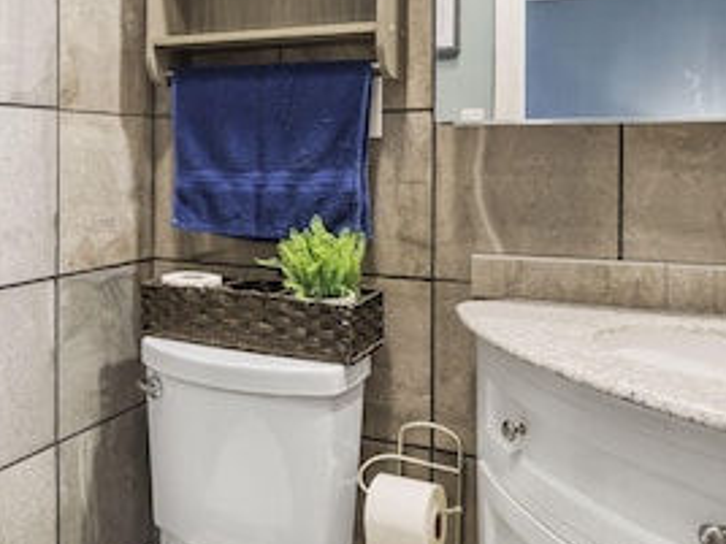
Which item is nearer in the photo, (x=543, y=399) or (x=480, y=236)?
(x=543, y=399)

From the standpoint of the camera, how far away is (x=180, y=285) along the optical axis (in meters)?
1.54

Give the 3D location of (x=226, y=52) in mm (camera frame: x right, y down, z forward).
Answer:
(-294, -472, 1701)

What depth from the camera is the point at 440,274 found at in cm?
164

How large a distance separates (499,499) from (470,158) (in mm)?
611

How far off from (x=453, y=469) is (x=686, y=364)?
52 centimetres

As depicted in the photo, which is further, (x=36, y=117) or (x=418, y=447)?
(x=418, y=447)

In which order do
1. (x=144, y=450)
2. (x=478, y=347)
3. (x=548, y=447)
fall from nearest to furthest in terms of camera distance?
(x=548, y=447), (x=478, y=347), (x=144, y=450)

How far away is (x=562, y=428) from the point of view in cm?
116

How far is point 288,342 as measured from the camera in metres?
1.49

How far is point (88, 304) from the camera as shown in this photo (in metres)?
1.59

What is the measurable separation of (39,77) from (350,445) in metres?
0.87

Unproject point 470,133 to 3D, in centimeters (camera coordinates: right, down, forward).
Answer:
(20, -27, 159)

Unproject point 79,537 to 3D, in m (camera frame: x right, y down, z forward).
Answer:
(-0.56, 0.51, 1.61)

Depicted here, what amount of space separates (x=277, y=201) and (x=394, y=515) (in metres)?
0.60

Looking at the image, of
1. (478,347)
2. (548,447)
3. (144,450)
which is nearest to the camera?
(548,447)

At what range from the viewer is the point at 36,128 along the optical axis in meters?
1.40

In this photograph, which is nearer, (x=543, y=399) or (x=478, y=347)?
(x=543, y=399)

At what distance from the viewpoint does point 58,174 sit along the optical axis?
1.47m

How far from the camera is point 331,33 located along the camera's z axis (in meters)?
1.50

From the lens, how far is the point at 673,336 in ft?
4.52

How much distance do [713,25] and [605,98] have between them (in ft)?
0.65

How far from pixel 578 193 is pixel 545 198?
2.2 inches
